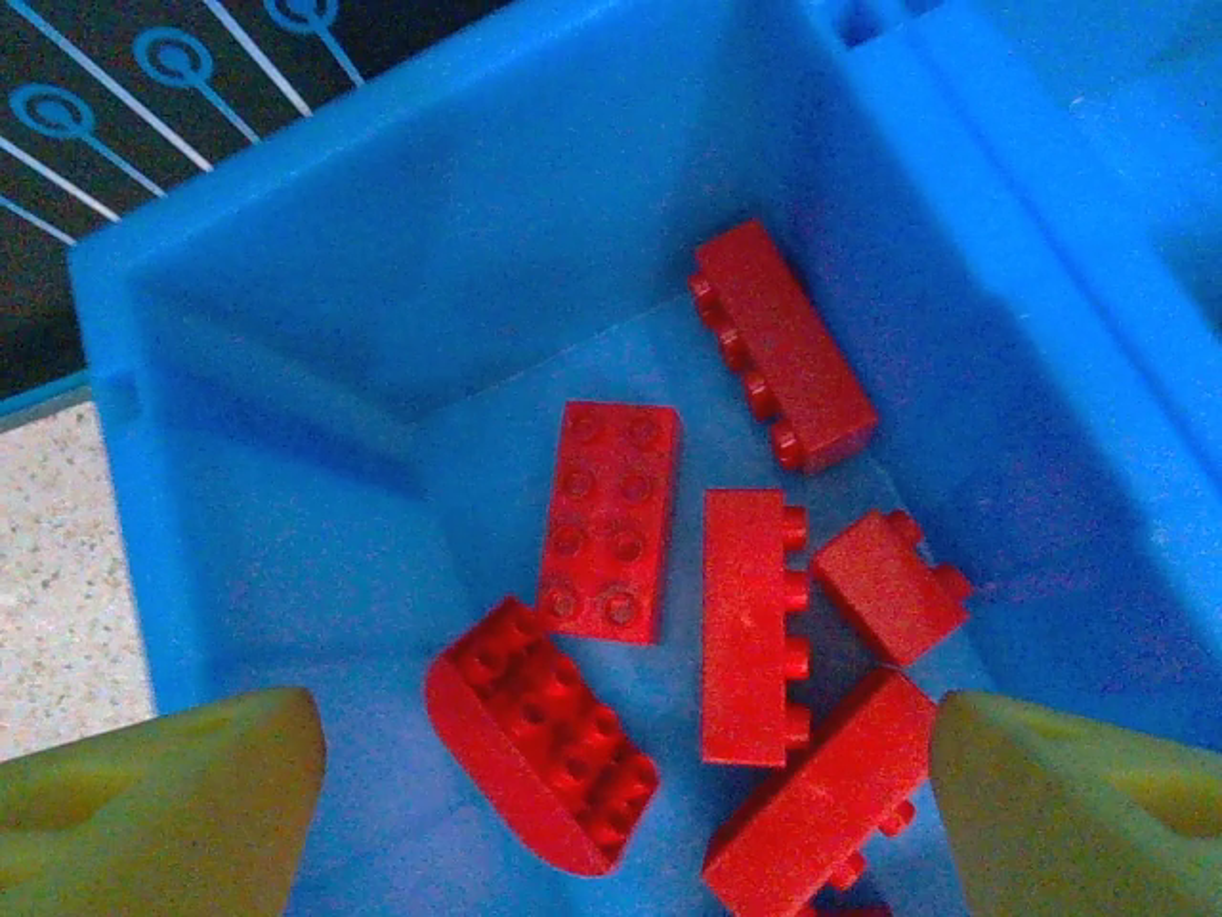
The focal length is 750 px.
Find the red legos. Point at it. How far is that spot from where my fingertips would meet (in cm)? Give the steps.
Where the fingertips would meet: at (620, 730), depth ≈ 9.3 cm
Red legos: at (611, 516), depth ≈ 19.8 cm
Forward = object depth - fingertip depth = 19.8 - 9.3 = 10.5 cm
Right of the fingertips ≈ -0.1 cm
Down from the fingertips ≈ -1.9 cm
Total distance = √(forward² + right² + down²) = √(10.5² + (-0.1)² + (-1.9)²) = 10.7 cm
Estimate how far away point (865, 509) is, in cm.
20.4
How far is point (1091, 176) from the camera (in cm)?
10.4
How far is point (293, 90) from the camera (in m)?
0.207
